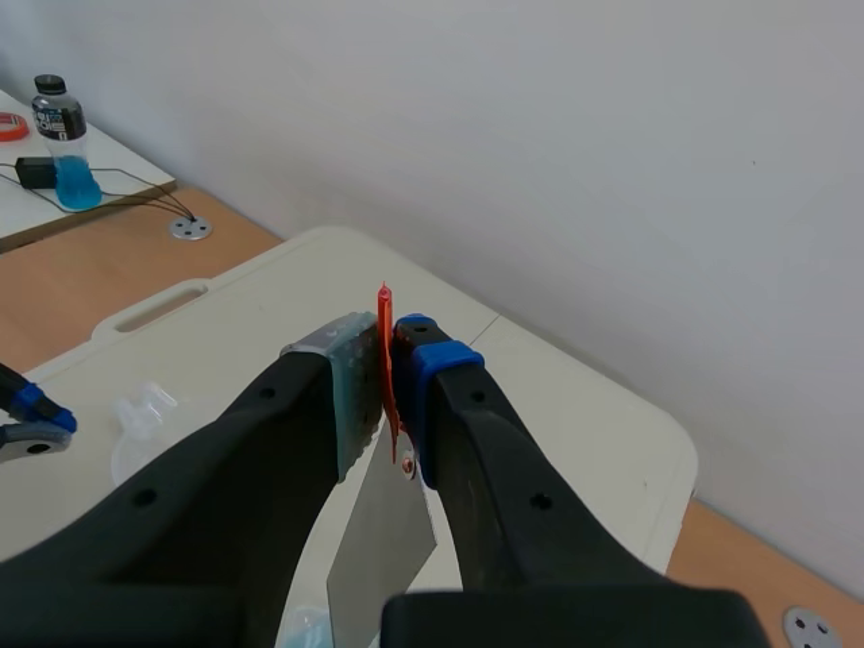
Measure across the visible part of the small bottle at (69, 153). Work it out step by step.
True span ≈ 22.3 cm
Endpoints: (46, 75), (86, 208)
Span in pixels = √((86 − 46)² + (208 − 75)²) = 139 px
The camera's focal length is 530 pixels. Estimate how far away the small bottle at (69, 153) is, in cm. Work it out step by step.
Distance from the camera = focal length × true span ÷ span in pixels = 530 × 22.3 ÷ 139 = 85.0 cm
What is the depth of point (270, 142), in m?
0.908
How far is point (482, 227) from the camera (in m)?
0.767
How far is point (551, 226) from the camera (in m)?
0.708
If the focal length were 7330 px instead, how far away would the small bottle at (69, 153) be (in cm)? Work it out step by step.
Distance from the camera = focal length × true span ÷ span in pixels = 7330 × 22.3 ÷ 139 = 1176.0 cm
